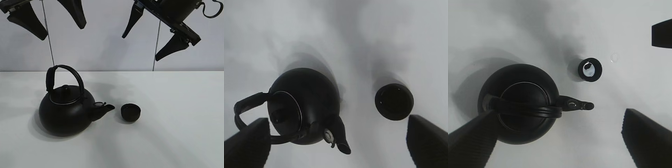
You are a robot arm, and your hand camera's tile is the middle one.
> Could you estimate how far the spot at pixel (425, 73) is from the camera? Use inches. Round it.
11 in
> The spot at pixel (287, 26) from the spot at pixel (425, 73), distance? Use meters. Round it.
0.22 m
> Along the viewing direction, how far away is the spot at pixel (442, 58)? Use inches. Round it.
11 in
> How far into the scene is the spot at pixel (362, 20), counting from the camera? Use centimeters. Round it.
32 cm
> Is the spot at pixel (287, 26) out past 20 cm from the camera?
Yes
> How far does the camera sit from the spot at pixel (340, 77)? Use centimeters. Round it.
34 cm
